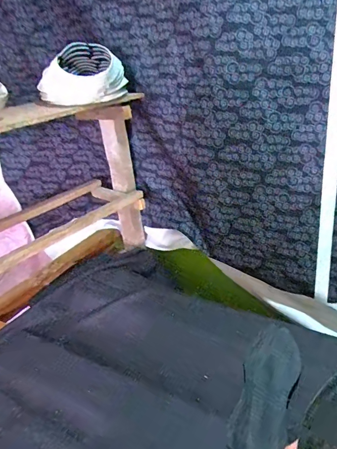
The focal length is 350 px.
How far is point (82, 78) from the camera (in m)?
0.702
